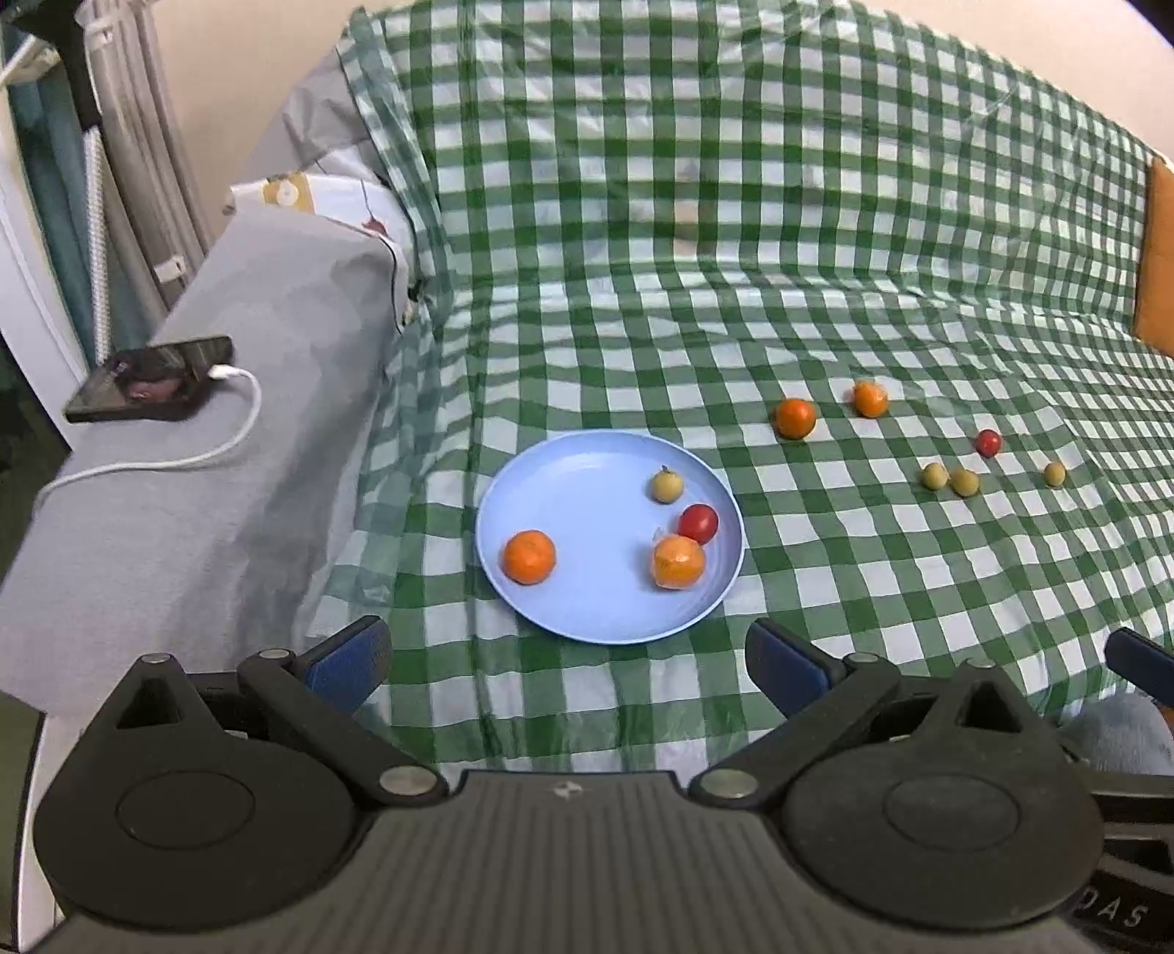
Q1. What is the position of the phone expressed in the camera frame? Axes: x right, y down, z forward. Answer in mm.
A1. (-294, -77, 294)

